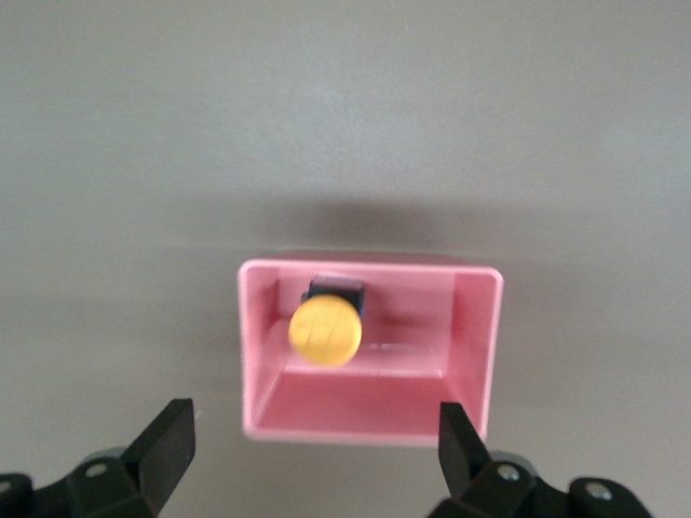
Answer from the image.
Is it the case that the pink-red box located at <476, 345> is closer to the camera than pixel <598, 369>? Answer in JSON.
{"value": true}

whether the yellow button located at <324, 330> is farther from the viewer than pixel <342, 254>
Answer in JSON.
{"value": false}

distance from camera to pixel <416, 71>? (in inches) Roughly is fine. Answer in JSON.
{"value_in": 11}

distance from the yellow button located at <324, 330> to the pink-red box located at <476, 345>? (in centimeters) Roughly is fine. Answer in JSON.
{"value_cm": 10}

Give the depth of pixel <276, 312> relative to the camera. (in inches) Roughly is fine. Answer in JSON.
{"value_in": 12}

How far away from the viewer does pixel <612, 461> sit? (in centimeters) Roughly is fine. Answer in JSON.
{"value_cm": 33}

